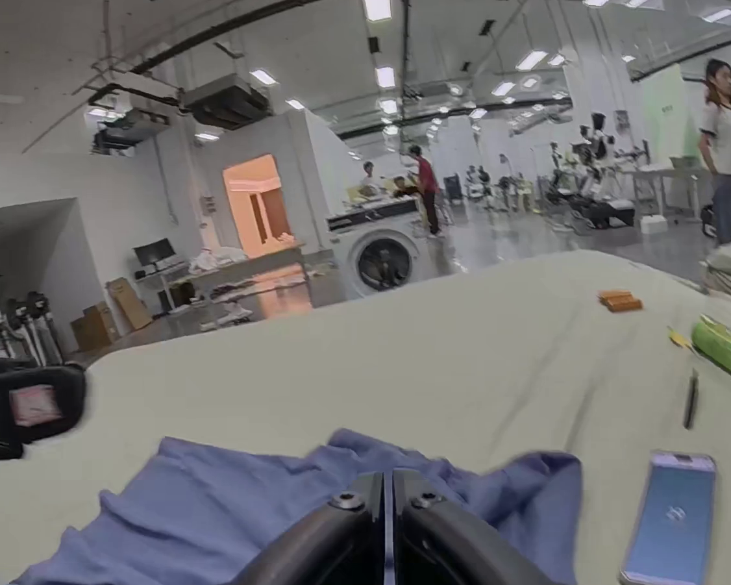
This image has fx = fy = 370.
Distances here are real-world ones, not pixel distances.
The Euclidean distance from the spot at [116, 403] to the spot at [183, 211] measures 264.1 in.
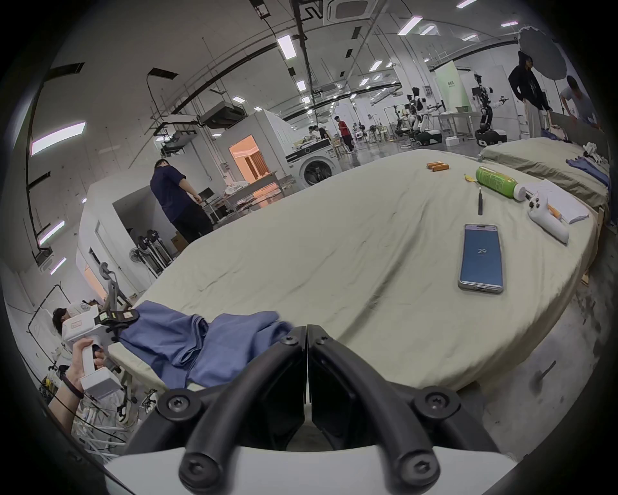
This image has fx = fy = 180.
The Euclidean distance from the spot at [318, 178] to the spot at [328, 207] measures 69.3 in.
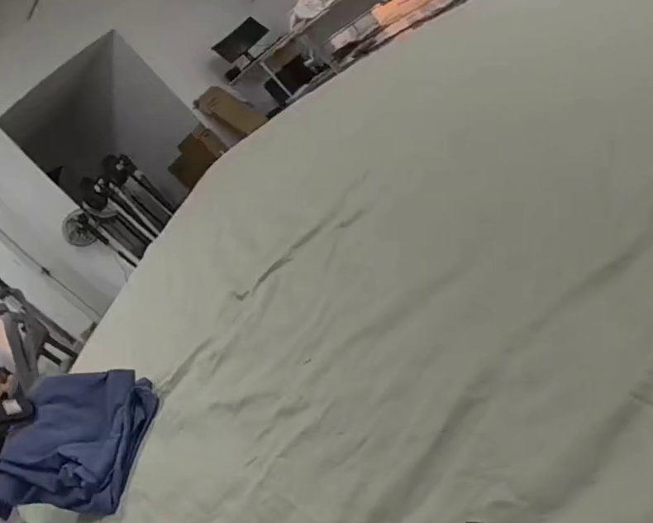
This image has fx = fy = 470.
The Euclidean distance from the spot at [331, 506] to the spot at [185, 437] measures 8.7 in.
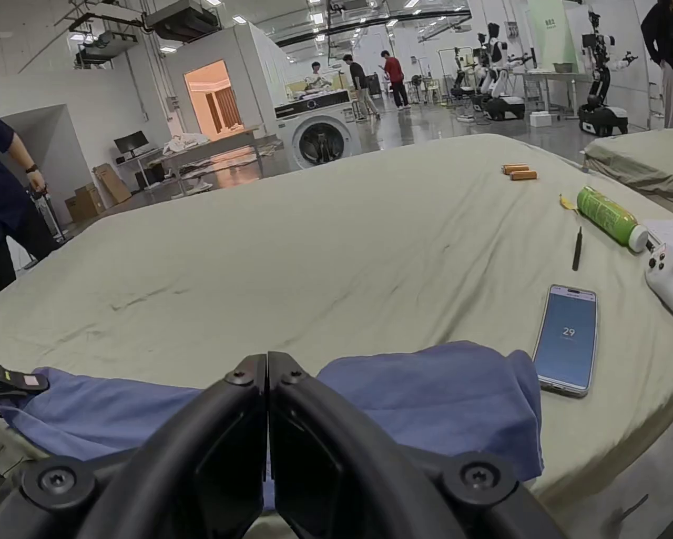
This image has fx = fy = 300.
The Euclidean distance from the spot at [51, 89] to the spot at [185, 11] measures 119.7 in.
